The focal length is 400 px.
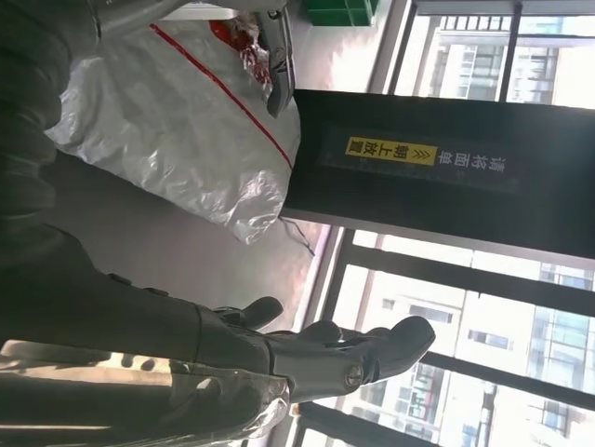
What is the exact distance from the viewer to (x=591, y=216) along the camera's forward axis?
1.007 ft

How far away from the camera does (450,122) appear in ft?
1.22

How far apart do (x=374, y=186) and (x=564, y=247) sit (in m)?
0.17

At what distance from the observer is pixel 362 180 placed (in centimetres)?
38.4

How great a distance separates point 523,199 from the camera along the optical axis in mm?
328

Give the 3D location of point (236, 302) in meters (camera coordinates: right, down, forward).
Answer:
(-0.076, 0.100, 0.513)

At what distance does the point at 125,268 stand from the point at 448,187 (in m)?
0.28

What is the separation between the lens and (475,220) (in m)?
0.34

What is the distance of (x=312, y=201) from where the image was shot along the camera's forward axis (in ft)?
1.29

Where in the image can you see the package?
[166,120]

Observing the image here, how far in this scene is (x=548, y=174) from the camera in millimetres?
328

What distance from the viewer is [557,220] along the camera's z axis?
1.035ft

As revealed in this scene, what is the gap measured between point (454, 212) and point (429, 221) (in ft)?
0.07

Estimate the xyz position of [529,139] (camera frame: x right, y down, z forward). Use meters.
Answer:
(0.208, -0.075, 0.343)
